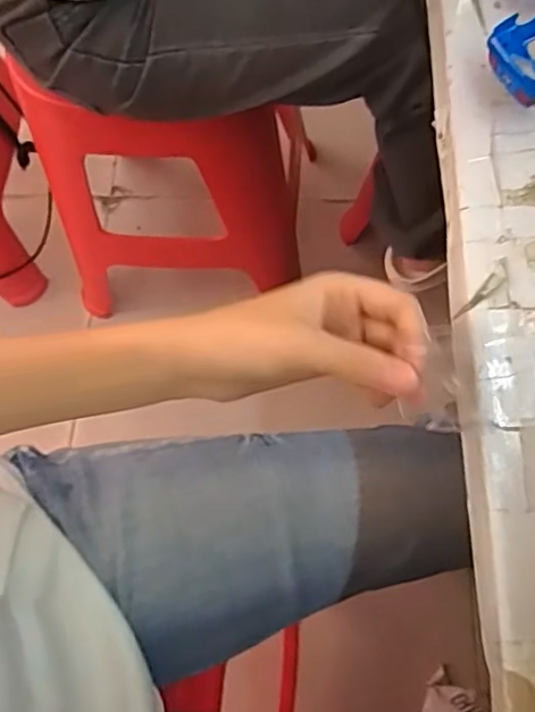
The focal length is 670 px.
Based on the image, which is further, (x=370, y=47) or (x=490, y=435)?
(x=370, y=47)

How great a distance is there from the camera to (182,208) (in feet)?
4.111

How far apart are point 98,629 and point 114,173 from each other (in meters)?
0.946

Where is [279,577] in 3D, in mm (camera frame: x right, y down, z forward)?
(11, 154, 490)

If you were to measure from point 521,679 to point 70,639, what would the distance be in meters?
0.263

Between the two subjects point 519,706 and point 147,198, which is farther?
point 147,198

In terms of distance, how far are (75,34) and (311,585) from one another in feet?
1.613

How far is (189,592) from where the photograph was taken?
0.476 metres

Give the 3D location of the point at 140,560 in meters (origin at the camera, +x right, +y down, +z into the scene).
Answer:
(-0.082, 0.133, 0.471)

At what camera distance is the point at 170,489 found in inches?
19.36

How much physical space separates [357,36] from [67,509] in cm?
44.0

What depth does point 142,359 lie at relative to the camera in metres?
0.323

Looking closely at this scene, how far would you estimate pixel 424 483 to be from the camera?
0.497 meters

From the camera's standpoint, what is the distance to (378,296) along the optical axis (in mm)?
316

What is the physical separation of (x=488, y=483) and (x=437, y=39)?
27.2 centimetres

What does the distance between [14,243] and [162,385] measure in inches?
35.08

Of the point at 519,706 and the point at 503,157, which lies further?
the point at 503,157

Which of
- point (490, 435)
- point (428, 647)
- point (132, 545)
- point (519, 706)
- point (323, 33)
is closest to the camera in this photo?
point (519, 706)

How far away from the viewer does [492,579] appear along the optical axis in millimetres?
295

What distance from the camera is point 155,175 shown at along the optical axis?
4.047ft

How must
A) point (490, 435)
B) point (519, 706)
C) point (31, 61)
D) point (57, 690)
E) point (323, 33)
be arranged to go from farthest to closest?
point (31, 61), point (323, 33), point (57, 690), point (490, 435), point (519, 706)

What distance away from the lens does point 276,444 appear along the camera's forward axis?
523 millimetres

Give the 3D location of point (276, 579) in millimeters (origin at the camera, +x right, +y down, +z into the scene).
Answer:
(9, 156, 490)
